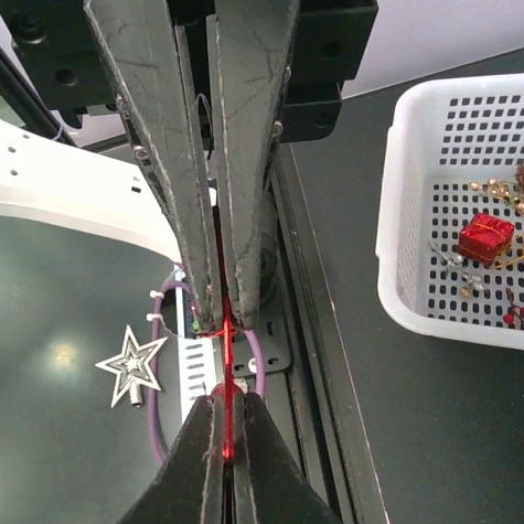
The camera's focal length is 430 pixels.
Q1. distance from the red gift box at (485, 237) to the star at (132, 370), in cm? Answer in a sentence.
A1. Between the red gift box at (485, 237) and the star at (132, 370), the distance is 38.1 cm.

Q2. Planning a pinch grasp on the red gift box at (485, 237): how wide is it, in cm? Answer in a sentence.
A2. The breadth of the red gift box at (485, 237) is about 4.3 cm.

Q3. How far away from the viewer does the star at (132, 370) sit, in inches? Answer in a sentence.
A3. The range from the camera to the star at (132, 370) is 18.8 in.

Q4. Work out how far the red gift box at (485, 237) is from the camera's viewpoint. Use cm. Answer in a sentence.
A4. The z-distance from the camera to the red gift box at (485, 237) is 40.2 cm.

